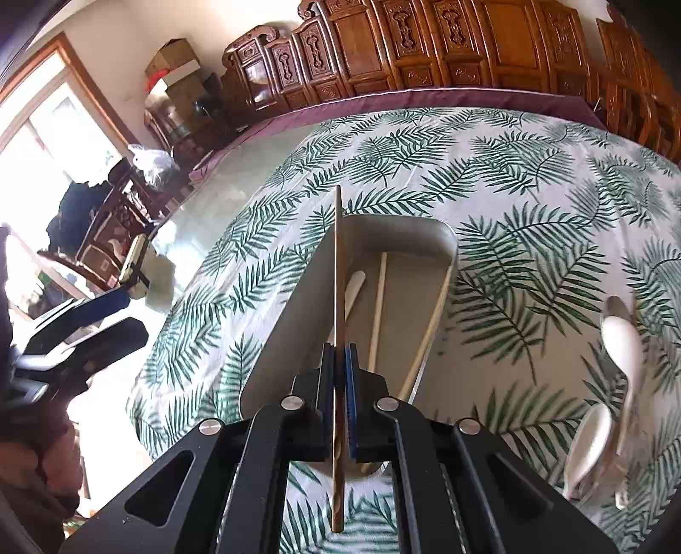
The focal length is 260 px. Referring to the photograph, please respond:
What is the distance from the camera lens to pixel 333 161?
1.442 ft

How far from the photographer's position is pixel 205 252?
437 millimetres

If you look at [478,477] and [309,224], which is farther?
[309,224]

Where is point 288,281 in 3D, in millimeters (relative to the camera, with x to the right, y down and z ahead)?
(-60, -7, 308)

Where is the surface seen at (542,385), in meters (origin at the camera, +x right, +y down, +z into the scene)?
(0.159, 0.076, 0.148)

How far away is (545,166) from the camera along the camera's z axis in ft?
0.836

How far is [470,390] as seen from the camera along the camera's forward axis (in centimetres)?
17.3

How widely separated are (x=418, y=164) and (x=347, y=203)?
124 mm

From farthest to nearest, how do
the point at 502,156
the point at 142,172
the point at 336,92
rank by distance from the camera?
the point at 142,172 > the point at 336,92 > the point at 502,156

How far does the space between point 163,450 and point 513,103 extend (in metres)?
1.217

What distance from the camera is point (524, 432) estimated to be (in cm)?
13.6

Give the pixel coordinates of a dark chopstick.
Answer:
[337,264]

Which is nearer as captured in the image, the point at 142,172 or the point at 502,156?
the point at 502,156

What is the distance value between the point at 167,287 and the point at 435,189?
1.621ft

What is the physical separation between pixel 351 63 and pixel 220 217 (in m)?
1.073

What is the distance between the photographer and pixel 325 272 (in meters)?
0.250

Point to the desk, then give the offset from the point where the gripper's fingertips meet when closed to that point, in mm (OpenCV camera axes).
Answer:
[511, 171], offset (234, -196, 147)

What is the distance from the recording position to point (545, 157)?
267mm

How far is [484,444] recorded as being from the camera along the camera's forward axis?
0.184 ft
